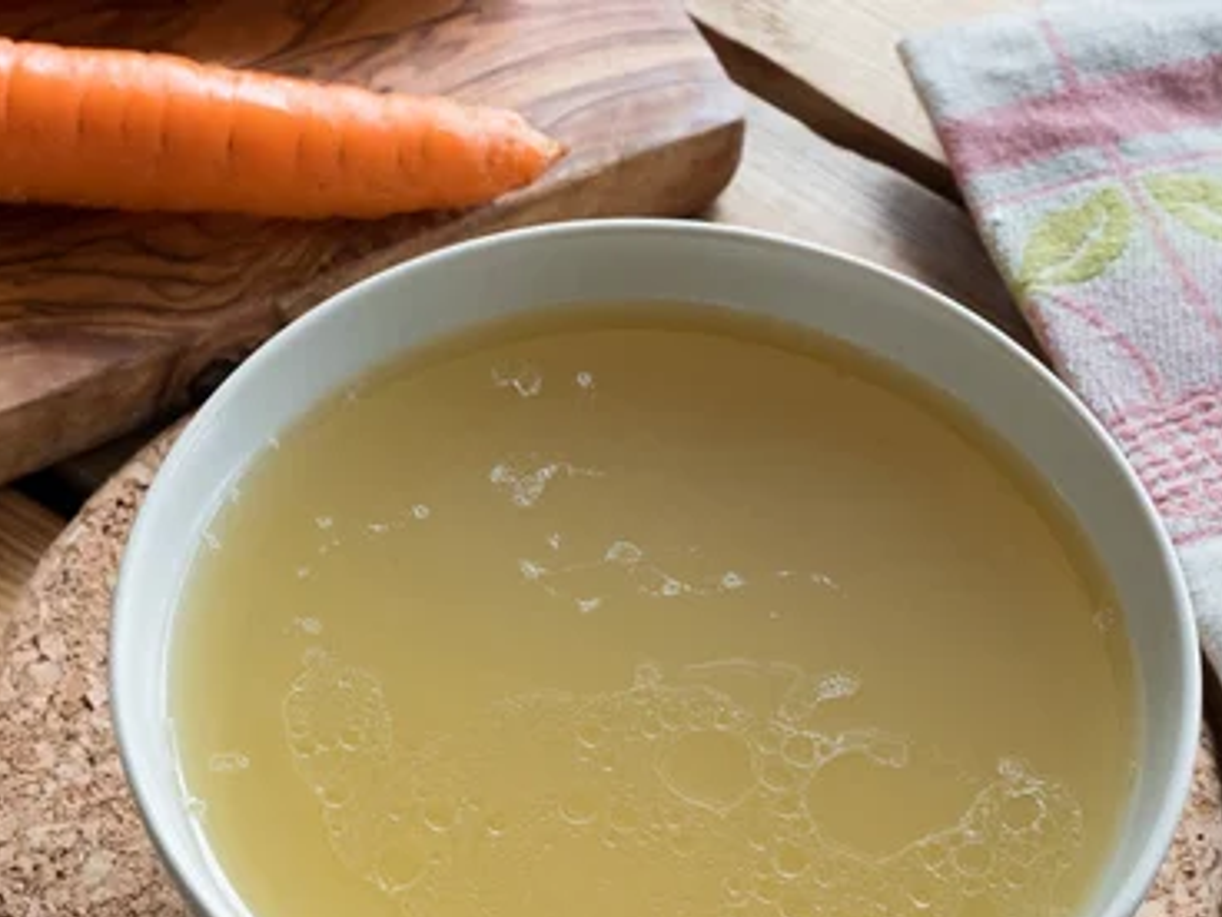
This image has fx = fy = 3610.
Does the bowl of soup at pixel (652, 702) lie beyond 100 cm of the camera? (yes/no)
No
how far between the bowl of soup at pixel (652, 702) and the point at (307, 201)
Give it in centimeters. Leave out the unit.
14.7
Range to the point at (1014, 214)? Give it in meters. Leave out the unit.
0.623
